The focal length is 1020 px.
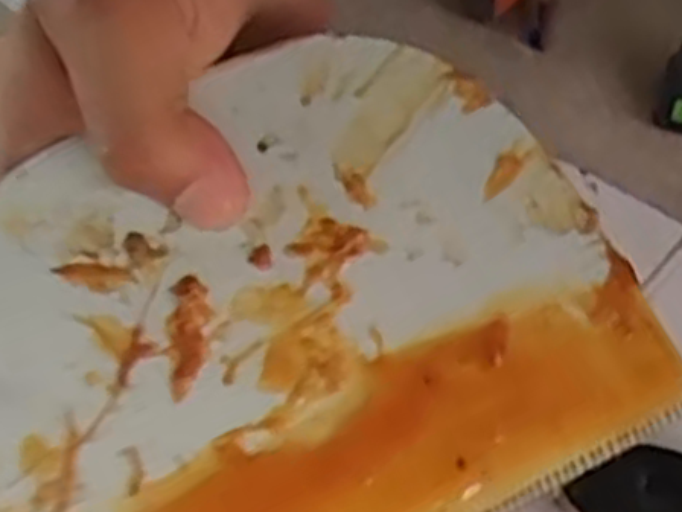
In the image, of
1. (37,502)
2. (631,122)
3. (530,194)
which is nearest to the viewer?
(37,502)

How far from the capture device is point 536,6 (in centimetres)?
150.0

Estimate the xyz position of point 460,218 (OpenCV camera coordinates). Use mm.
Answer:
(27, -8, 231)

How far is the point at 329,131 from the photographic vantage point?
23.9cm

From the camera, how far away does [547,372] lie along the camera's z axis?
220 millimetres

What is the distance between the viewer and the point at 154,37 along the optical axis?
21.5 cm

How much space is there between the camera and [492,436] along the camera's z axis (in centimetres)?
21.6

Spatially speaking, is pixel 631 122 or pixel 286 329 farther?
pixel 631 122

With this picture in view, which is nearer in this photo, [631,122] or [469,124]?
[469,124]

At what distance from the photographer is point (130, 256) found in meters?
0.227

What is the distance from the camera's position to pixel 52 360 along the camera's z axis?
21.8cm

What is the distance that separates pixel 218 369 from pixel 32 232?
52mm

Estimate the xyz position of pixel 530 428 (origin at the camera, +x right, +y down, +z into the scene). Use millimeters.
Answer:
(40, 37, 216)

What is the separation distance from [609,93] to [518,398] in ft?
4.098

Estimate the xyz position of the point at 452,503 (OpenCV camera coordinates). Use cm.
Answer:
(2.4, 5.3, 21.3)

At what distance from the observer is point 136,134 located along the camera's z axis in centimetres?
21.0

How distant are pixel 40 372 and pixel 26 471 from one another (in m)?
0.021

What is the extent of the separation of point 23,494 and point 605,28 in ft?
4.573

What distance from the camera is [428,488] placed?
0.213 m

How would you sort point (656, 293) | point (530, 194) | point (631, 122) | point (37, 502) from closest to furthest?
point (37, 502) → point (530, 194) → point (656, 293) → point (631, 122)

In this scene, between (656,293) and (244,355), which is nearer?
(244,355)

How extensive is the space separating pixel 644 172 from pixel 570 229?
113.6cm
